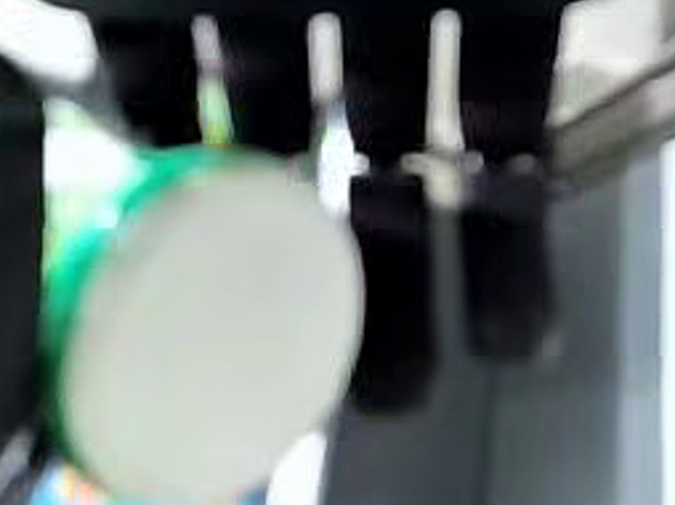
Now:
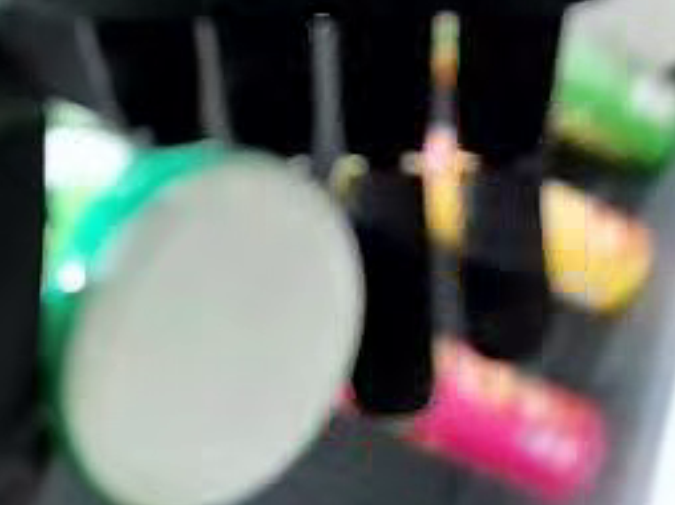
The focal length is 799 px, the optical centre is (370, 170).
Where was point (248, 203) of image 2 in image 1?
moved
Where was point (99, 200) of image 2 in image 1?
moved
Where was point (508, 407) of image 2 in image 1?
hidden
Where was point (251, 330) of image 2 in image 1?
moved
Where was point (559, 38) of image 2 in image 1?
on the gripper
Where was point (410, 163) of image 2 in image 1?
on the gripper
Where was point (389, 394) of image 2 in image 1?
on the gripper
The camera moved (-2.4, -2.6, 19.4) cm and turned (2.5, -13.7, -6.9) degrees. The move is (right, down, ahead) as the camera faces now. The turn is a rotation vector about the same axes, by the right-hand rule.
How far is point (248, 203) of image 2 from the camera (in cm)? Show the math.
Match in image 1: it moved, so can't triangulate
Estimated depth: about 8.8 cm
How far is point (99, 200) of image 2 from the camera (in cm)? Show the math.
Match in image 1: it moved, so can't triangulate
Estimated depth: about 8.4 cm
